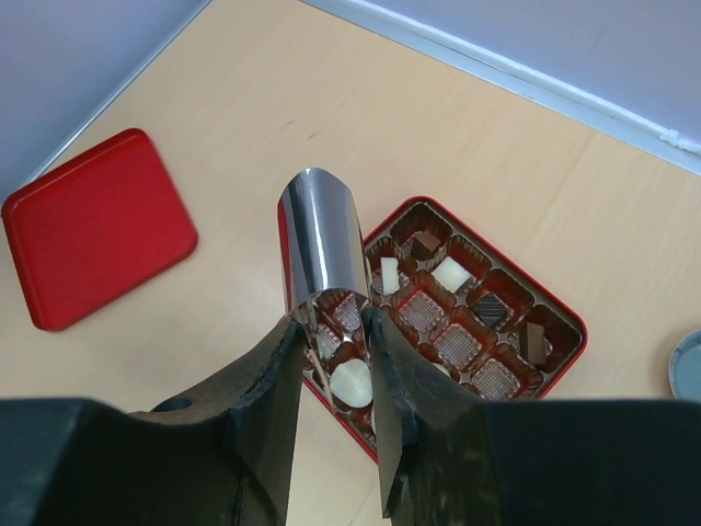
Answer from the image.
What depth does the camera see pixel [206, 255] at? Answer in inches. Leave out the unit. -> 17.4
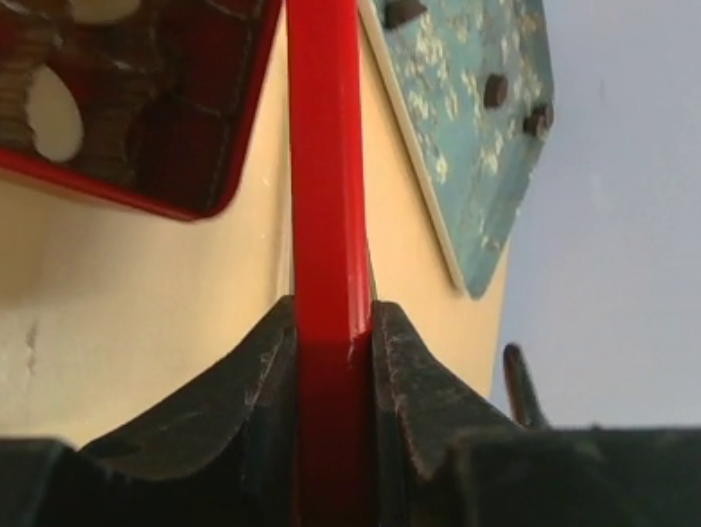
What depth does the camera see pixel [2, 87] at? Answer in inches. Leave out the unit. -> 9.0
